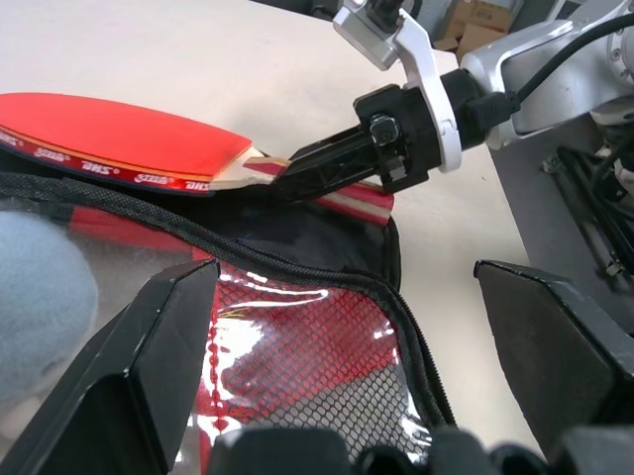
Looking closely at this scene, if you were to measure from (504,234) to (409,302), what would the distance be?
13.5 cm

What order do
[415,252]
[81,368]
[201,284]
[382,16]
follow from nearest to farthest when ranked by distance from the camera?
[81,368]
[201,284]
[382,16]
[415,252]

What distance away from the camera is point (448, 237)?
30.2 centimetres

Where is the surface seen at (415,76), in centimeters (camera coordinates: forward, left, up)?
(20.3, -5.2, 8.6)

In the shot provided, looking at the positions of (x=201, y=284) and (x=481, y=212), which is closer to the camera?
(x=201, y=284)

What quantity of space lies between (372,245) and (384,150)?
0.074m

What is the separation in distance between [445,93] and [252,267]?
5.35 inches

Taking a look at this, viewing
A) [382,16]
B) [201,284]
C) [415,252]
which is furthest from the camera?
[415,252]

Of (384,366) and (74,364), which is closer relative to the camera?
(74,364)

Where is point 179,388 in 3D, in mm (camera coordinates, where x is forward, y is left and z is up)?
(72, 25, -27)

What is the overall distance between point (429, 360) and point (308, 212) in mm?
120

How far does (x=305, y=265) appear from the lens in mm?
232

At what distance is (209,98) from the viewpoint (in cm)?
37.3

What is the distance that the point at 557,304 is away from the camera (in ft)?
0.232

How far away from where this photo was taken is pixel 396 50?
202mm

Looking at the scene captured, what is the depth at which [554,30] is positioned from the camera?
205 millimetres

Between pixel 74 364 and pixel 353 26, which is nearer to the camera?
pixel 74 364

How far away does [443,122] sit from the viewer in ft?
0.656

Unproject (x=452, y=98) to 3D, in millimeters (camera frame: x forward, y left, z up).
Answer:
(208, -73, 76)

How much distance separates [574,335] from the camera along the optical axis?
0.066m

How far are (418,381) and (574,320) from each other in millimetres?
139

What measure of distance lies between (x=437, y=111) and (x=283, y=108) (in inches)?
8.80

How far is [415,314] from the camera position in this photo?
9.26 inches
